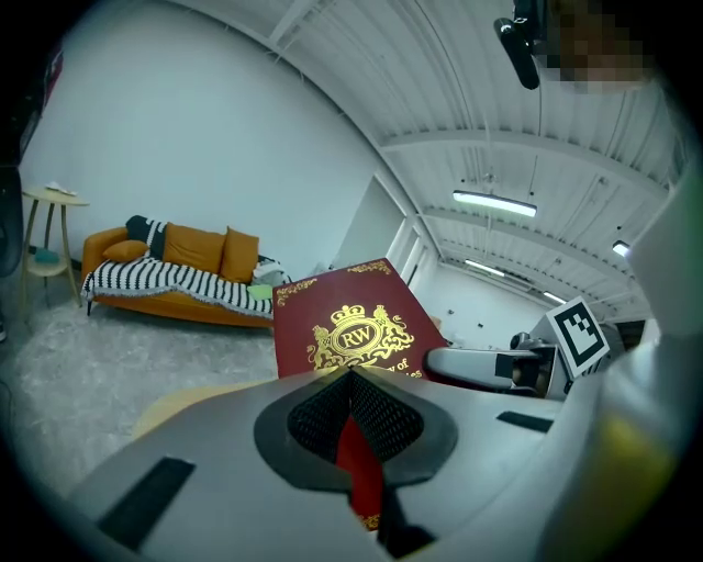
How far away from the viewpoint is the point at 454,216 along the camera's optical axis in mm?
2887

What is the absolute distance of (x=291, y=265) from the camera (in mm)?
2023

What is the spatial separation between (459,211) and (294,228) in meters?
3.107

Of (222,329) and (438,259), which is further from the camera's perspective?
(438,259)

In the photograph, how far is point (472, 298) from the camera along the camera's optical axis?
4.328 metres

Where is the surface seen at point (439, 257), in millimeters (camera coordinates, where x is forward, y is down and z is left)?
(4991, -839, -2968)

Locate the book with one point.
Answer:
[355,328]

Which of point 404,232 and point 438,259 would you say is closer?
point 404,232

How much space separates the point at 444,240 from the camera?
4.303m

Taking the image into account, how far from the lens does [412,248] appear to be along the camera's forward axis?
4.177 metres

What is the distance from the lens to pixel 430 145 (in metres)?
1.597

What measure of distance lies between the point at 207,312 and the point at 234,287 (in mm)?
348

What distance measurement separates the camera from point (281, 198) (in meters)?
1.680

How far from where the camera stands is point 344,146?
1.923 meters

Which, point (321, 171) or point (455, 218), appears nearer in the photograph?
point (321, 171)

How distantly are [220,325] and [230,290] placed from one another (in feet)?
1.325

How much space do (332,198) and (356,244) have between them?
34.28 inches

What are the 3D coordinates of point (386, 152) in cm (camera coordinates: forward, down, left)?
(211.1, -199.0, -56.9)
